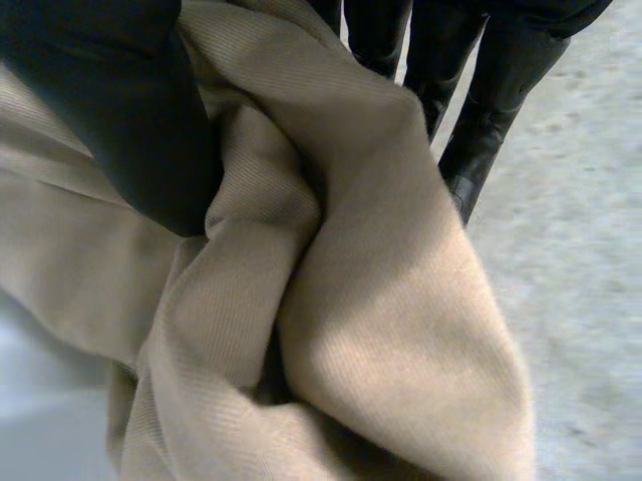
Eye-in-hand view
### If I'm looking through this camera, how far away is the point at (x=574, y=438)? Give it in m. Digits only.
0.48

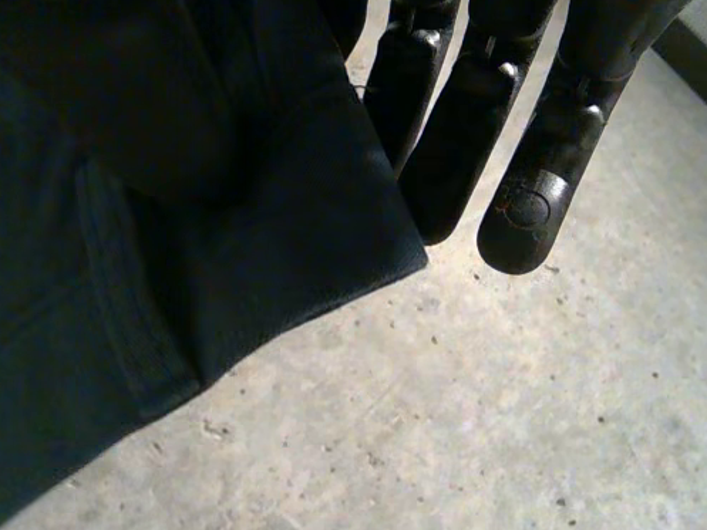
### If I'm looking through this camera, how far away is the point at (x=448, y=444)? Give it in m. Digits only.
0.62

